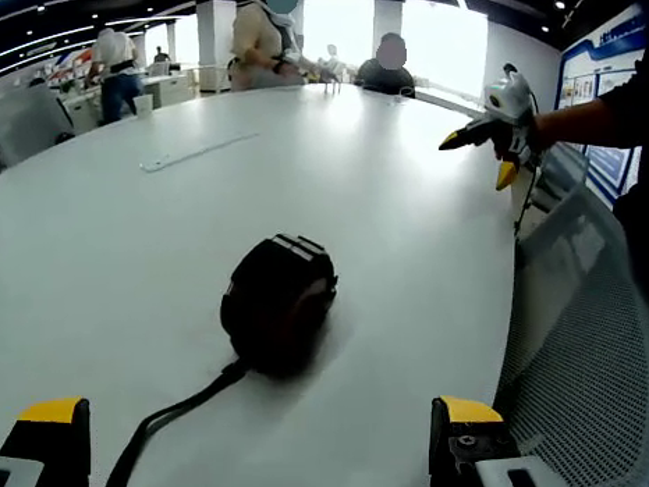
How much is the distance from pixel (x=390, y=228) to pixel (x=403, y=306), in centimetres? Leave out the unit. 14
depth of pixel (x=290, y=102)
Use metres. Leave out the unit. 1.09
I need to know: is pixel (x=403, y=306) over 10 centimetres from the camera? yes
